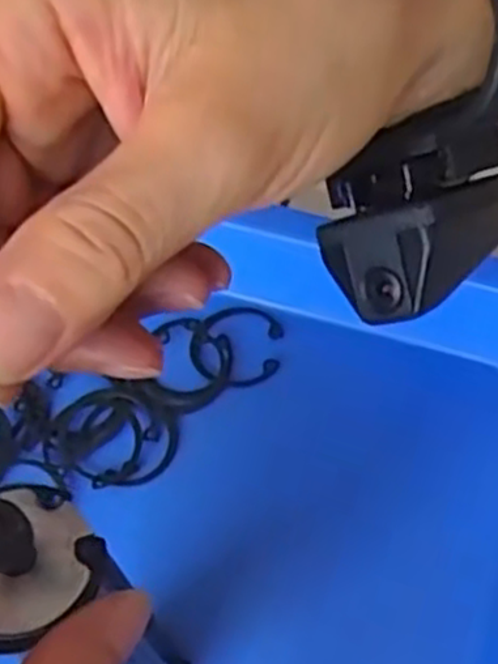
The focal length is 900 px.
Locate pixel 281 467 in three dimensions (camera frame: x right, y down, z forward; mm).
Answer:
(12, 50, 324)

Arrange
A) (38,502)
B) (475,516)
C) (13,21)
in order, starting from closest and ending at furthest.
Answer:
(13,21), (38,502), (475,516)

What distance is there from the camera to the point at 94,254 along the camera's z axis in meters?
0.150

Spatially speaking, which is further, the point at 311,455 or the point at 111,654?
the point at 311,455

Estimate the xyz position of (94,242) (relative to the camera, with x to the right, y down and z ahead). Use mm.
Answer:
(-25, -14, 150)

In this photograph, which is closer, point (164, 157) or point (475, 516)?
point (164, 157)

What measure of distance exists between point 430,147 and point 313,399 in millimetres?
135

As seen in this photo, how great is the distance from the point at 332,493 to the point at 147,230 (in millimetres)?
190

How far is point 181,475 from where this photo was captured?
0.323 meters

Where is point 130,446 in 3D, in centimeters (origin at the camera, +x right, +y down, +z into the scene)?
(-4.3, 4.2, 32.4)

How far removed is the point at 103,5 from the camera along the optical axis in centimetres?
15.5

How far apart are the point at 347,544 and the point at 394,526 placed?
0.018m

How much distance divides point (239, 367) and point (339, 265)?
4.82 inches

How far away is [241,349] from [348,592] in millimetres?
100

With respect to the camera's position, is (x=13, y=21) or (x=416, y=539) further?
(x=416, y=539)

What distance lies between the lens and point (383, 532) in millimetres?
315

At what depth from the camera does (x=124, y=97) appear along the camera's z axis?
0.537 ft

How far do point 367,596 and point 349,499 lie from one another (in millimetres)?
35

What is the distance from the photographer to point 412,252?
21.5cm

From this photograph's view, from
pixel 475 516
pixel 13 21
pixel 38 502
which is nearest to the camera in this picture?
pixel 13 21

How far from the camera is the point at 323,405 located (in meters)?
0.332

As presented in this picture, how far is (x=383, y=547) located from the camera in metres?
0.313

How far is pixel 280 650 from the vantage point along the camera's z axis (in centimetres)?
30.2
